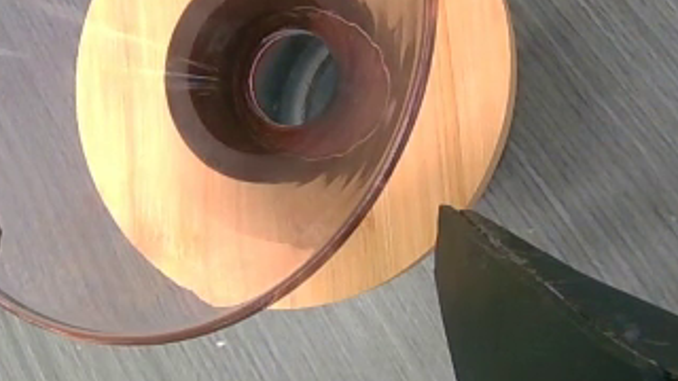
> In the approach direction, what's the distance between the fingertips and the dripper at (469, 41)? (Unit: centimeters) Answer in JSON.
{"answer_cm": 5.6}
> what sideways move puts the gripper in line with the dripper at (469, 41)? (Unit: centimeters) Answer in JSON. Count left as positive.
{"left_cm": -5.9}
